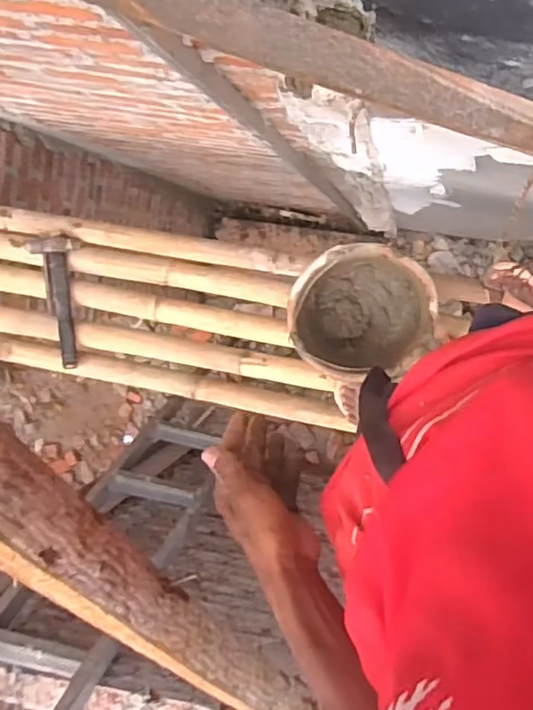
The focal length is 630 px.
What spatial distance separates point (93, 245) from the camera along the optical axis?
148.9cm

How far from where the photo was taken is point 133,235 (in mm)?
1488

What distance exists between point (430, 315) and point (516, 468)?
0.863 m

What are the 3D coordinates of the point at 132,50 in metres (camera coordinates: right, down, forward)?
(-0.173, -0.419, 0.867)

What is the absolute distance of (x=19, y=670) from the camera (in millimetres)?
1738

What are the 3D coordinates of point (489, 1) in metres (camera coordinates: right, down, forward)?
(0.179, -0.283, 0.460)

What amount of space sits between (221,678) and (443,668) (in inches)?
16.19

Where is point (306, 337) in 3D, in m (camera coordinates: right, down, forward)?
(0.091, -0.041, 1.261)

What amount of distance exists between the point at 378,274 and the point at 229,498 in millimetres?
829

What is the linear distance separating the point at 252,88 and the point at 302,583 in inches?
29.33

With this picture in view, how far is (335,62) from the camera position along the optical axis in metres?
0.512

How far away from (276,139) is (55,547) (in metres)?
0.977

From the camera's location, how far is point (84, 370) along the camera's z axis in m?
1.519

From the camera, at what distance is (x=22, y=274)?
5.364 feet

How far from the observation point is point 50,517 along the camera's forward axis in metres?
0.425

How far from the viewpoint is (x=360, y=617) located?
449mm

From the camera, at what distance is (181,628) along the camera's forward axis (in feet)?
1.883

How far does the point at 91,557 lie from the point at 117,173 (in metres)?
2.103
